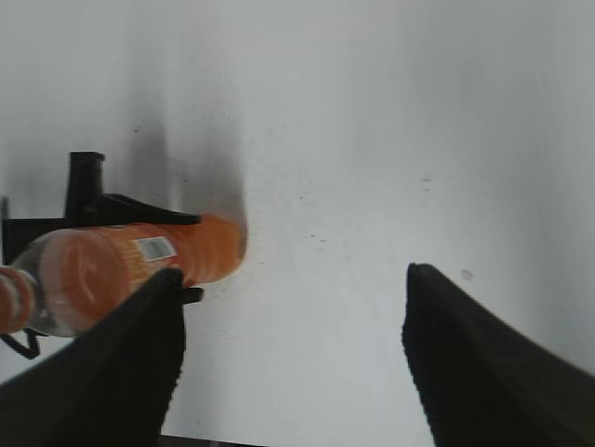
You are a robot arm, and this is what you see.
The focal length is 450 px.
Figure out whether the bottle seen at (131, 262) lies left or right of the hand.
left
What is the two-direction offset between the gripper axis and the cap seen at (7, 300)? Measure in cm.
left by 12.5, down by 4.8
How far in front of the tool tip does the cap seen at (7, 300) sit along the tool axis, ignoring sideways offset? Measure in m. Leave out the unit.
0.071
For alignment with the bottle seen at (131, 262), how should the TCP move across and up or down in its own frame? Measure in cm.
left by 9.0, down by 6.3
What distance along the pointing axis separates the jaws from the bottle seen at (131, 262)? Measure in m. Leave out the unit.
0.126
